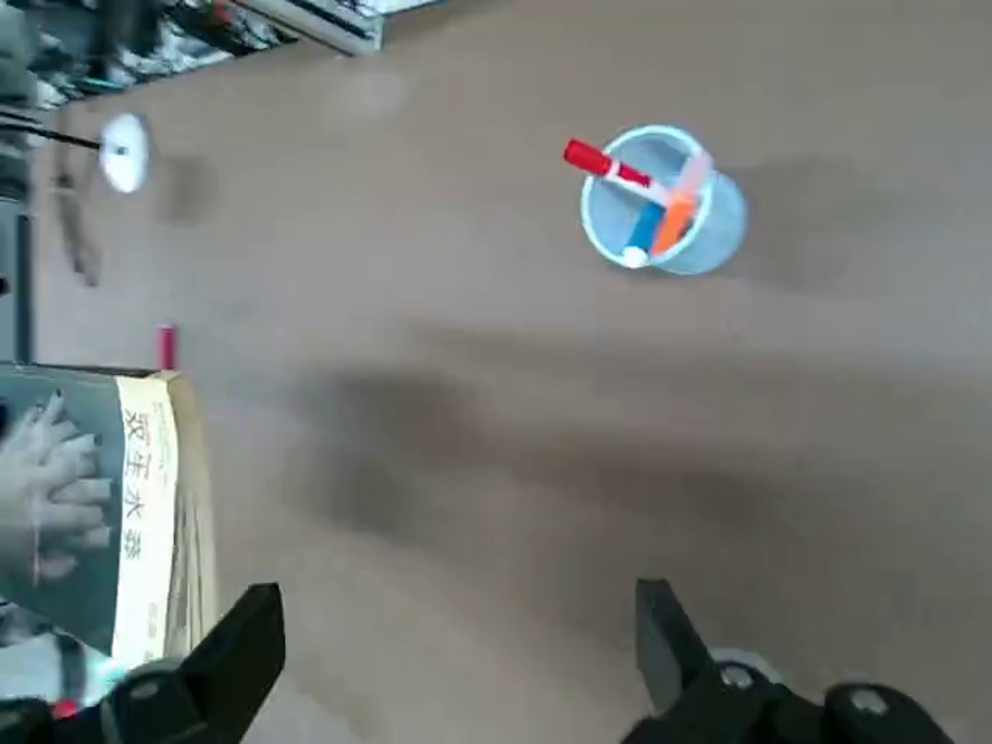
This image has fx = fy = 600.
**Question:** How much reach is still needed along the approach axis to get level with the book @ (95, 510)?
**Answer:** I'd say 22.2 centimetres.

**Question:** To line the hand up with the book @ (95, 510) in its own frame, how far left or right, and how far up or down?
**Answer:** Move 25.2 centimetres left and 5.9 centimetres down.

